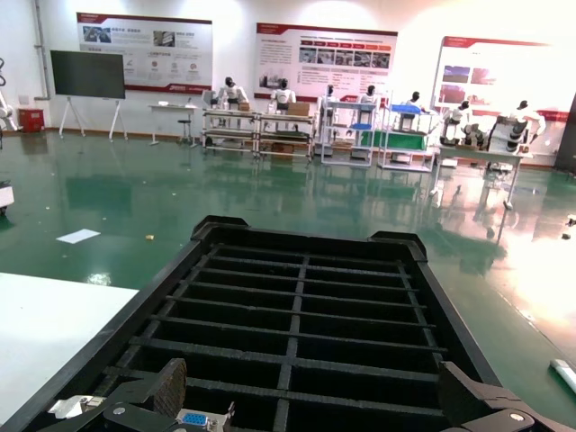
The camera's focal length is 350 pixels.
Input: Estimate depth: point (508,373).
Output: 164.0 centimetres
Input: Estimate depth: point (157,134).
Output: 653.9 centimetres
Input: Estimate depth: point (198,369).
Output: 32.1 centimetres
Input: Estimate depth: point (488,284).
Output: 244.6 centimetres
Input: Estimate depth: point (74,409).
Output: 22.4 centimetres
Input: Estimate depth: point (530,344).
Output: 186.1 centimetres
